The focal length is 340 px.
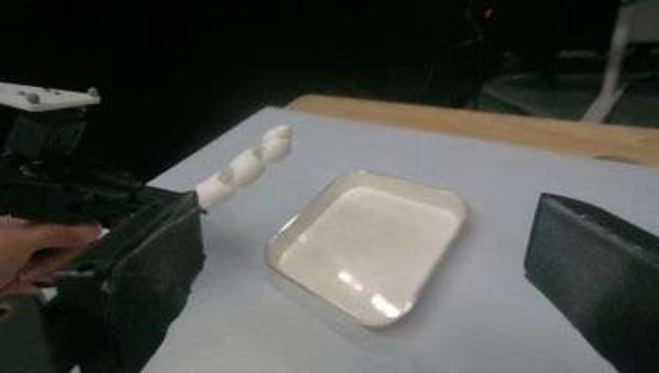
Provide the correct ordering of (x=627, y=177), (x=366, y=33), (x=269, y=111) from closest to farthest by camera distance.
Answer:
(x=627, y=177) → (x=269, y=111) → (x=366, y=33)

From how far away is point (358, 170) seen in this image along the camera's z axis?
41.6 centimetres

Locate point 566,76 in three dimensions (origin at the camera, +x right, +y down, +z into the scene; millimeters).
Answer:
(1224, -563, 1727)

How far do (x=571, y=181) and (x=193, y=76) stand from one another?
102.2cm

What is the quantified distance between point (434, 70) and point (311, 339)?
5.030 feet

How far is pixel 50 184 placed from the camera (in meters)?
0.228

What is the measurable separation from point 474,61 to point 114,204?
188.9 centimetres

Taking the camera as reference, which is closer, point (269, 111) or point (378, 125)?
point (378, 125)

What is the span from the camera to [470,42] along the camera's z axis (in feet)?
5.602

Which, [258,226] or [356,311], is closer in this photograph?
[356,311]

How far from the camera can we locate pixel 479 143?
0.390m

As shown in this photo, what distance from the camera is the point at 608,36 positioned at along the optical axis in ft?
4.946

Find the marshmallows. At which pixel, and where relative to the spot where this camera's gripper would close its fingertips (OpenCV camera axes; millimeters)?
(240, 167), offset (-73, -20, 133)

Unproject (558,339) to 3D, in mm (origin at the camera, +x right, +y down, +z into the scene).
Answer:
(143, 96, 209)

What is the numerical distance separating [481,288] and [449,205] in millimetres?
85

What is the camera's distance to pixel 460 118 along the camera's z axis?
484mm

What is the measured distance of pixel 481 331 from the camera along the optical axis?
0.226 meters

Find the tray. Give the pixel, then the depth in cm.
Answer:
(443, 199), 31.6 cm

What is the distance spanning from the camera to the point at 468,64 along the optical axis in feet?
5.663
